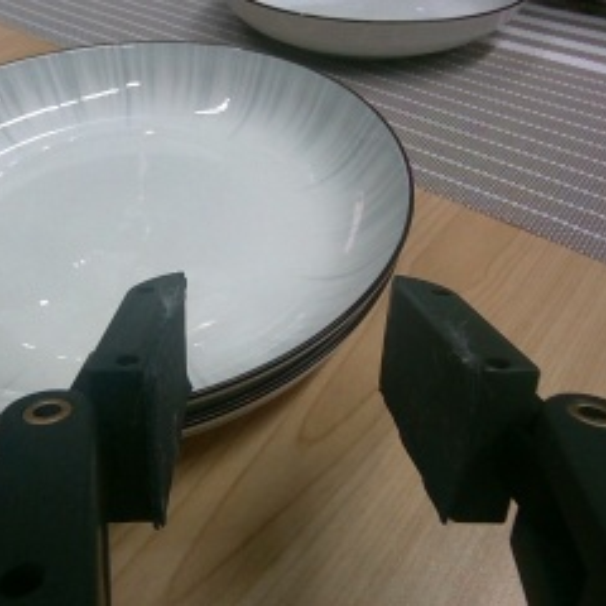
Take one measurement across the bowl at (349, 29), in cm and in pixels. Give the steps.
Actual size ≈ 12.3 cm
Edge pixels: (256, 29), (496, 29)
Apparent size = 496 - 256 = 240 px
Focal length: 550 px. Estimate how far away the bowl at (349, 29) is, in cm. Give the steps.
Depth = focal length × actual size / apparent size = 550 × 12.3 / 240 = 28.2 cm
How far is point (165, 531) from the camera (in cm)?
13.0
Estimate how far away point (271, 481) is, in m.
0.138
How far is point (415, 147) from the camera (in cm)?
24.0
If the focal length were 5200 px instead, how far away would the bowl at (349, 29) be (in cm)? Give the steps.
Depth = focal length × actual size / apparent size = 5200 × 12.3 / 240 = 266.5 cm
